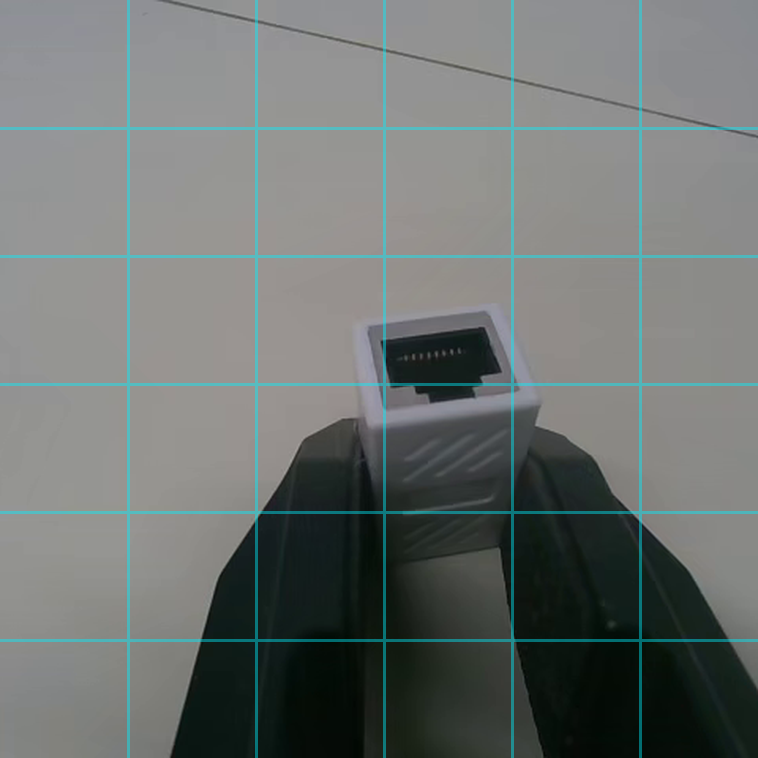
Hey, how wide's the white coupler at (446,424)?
Roughly 2.0 centimeters.
